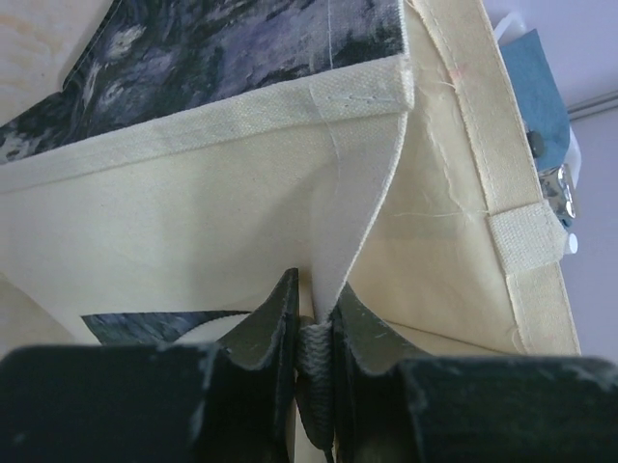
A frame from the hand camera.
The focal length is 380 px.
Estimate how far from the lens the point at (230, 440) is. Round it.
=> around 5 cm
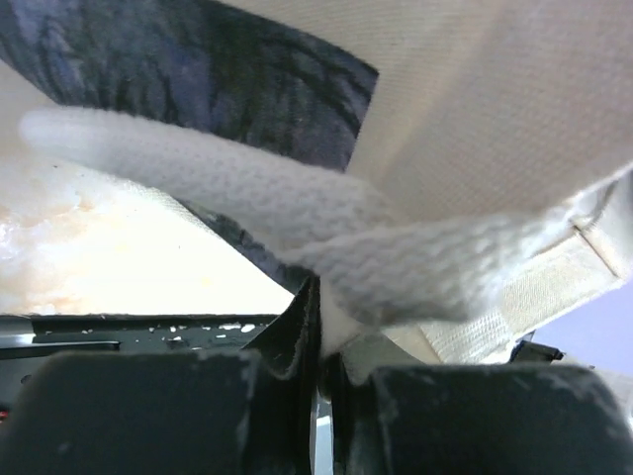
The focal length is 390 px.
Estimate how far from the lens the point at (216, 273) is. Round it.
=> around 29 cm
